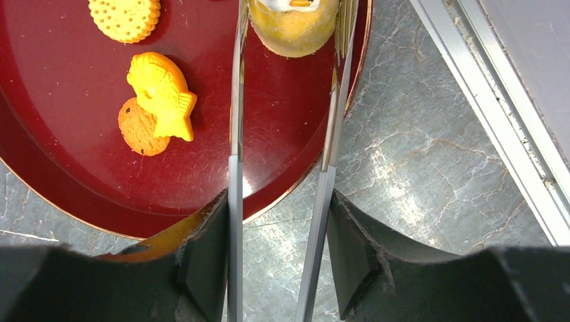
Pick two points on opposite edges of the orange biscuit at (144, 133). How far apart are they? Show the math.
True size ≈ 4.2 cm
Edge pixels: (120, 109), (162, 151)
Apparent size = √((162 − 120)² + (151 − 109)²) = 59 px
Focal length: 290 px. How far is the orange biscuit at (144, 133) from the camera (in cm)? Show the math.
Depth = focal length × true size / apparent size = 290 × 4.2 / 59 = 20.6 cm
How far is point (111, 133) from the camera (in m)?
0.224
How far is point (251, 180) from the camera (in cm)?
20.9
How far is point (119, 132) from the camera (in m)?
0.223
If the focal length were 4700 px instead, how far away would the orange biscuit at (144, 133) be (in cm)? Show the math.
Depth = focal length × true size / apparent size = 4700 × 4.2 / 59 = 334.6 cm
